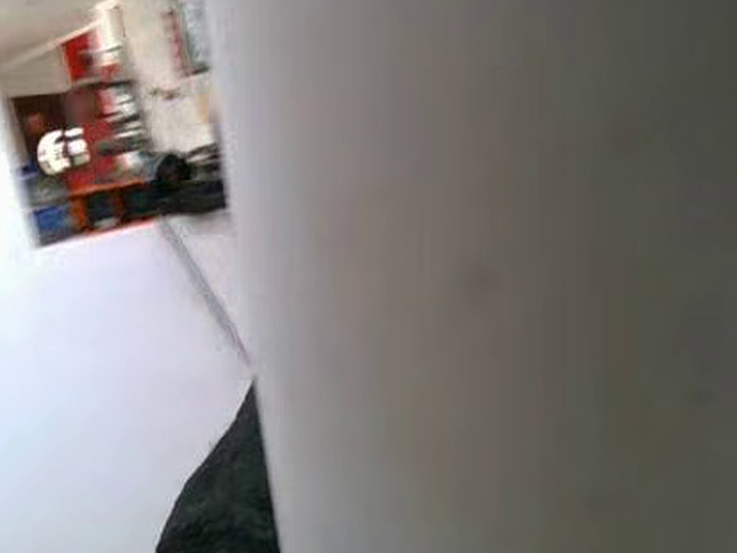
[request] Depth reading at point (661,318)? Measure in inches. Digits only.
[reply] 1.9
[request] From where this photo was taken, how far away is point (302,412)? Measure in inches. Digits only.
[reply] 2.4
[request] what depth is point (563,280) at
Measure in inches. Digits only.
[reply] 1.9
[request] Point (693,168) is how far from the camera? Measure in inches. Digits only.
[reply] 1.8
